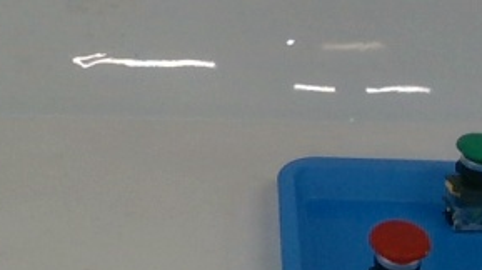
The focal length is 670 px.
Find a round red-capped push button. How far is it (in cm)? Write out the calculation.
Location: (397, 242)
Opposite edges: (369, 243), (429, 243)
Apparent size = 429 − 369 = 60 px
True size ≈ 3.8 cm
Depth = focal length × true size ÷ apparent size = 670 × 3.8 ÷ 60 = 42.4 cm
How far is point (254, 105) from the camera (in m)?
0.742
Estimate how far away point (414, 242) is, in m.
0.427
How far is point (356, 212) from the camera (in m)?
0.576
